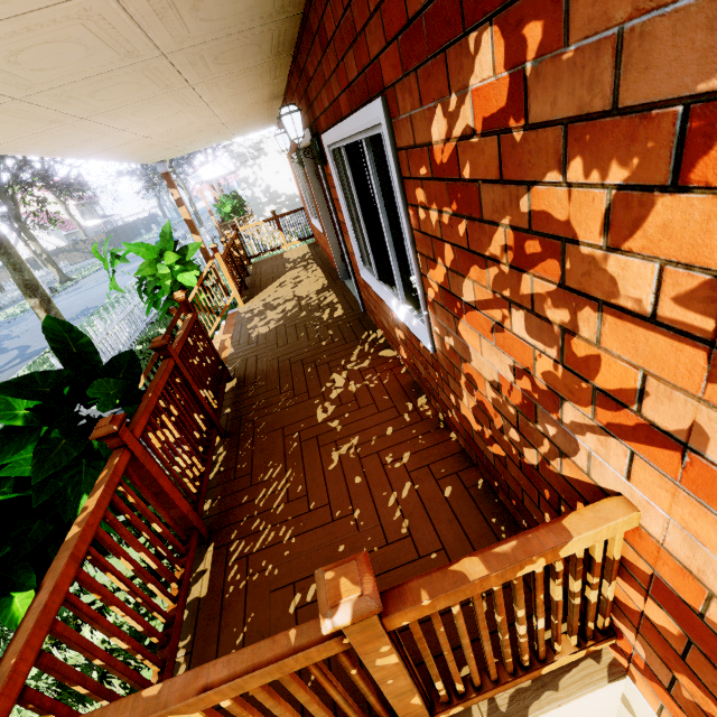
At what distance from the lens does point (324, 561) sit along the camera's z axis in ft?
6.85

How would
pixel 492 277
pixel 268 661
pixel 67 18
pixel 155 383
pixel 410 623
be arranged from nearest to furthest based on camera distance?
pixel 268 661 → pixel 410 623 → pixel 492 277 → pixel 67 18 → pixel 155 383

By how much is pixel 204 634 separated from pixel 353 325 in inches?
135

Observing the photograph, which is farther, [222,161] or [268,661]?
[222,161]

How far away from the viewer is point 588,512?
1001 mm

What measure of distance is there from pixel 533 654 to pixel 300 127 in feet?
14.0

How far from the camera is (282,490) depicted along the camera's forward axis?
8.66ft

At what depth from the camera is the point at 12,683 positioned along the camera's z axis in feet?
3.51

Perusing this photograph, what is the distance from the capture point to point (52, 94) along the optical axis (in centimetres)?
248

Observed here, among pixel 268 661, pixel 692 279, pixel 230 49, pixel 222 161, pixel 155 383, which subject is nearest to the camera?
pixel 692 279

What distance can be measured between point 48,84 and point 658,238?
3400 millimetres

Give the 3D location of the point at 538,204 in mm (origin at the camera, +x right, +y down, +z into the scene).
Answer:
(466, -399, 928)

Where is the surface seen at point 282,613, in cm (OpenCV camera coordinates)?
(-40, 136, 191)

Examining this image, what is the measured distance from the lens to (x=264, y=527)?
2.41m

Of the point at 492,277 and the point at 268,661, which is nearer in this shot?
the point at 268,661

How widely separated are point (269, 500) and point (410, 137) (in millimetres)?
2401

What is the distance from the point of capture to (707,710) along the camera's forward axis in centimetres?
100

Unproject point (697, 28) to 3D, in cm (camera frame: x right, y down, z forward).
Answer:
(47, -46, 50)

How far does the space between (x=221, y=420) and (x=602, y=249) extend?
11.7ft

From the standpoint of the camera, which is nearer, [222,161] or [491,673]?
[491,673]

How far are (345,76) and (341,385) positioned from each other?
2429 mm

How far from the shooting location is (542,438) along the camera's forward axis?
53.3 inches

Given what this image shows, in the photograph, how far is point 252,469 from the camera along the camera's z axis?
2.91 meters
